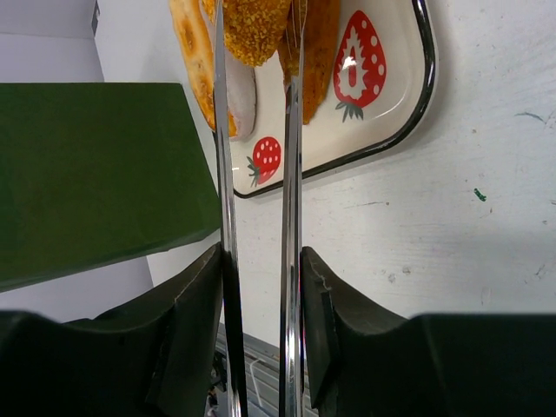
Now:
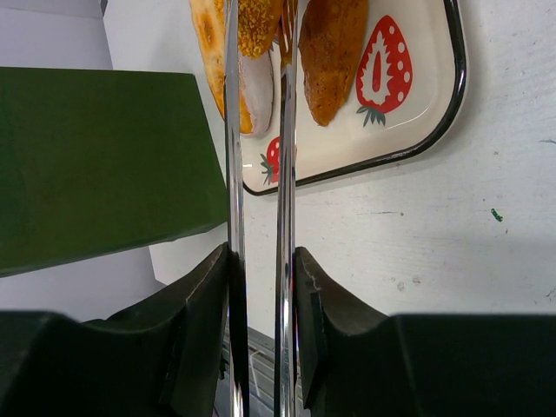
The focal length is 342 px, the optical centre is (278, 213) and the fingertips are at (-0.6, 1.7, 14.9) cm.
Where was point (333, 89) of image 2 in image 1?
[311, 87]
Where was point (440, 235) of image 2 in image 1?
[426, 221]
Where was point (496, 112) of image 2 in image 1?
[471, 90]
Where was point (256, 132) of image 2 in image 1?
[241, 134]
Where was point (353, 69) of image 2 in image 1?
[329, 66]
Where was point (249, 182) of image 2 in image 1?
[238, 185]
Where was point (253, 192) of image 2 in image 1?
[241, 195]
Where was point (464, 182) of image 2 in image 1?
[445, 165]
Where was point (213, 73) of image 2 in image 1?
[195, 78]
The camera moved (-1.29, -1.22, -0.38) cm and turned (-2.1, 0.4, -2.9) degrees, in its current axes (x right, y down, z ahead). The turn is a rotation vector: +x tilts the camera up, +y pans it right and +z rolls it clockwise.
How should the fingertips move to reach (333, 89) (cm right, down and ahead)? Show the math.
In image 1: (311, 87)
Lens distortion: small
Without the rotation = (311, 87) rotated by (2.1, -0.4, 2.9) degrees = (316, 74)
Shift in x = 316 - 333 = -17 px
Pixels from centre = 316 - 278 = 38 px
Depth = (focal length × move right - pixels from centre × move ahead) / shift = (342 × (-1.29) - 38 × (-0.38)) / (-17) = (-441.18 - (-14.44)) / (-17) = -426.74 / (-17) = 25.1 cm
Right of the camera = (x - centre x) × depth / focal length = (333 - 278) × 25.1 / 342 = 4.0 cm
Down from the camera = (y - centre y) × depth / focal length = (89 - 213) × 25.1 / 342 = -9.1 cm
From the fingertips = (right, down, depth) - fingertips = (4.0, -9.1, 25.1) - (-0.6, 1.7, 14.9) = (4.6, -10.8, 10.2) cm
If I closed now, would that point be between the fingertips? no
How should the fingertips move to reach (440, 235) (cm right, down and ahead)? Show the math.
In image 1: (426, 221)
Lens distortion: small
Without the rotation = (426, 221) rotated by (2.1, -0.4, 2.9) degrees = (423, 216)
Shift in y = 216 - 235 = -19 px
Pixels from centre = 216 - 213 = 3 px
Depth = (focal length × move down - pixels from centre × move ahead) / shift = (342 × (-1.22) - 3 × (-0.38)) / (-19) = (-417.24 - (-1.14)) / (-19) = -416.1 / (-19) = 21.9 cm
Right of the camera = (x - centre x) × depth / focal length = (440 - 278) × 21.9 / 342 = 10.4 cm
Down from the camera = (y - centre y) × depth / focal length = (235 - 213) × 21.9 / 342 = 1.4 cm
From the fingertips = (right, down, depth) - fingertips = (10.4, 1.4, 21.9) - (-0.6, 1.7, 14.9) = (11.0, -0.3, 7.0) cm
If I closed now, would that point be between the fingertips? no
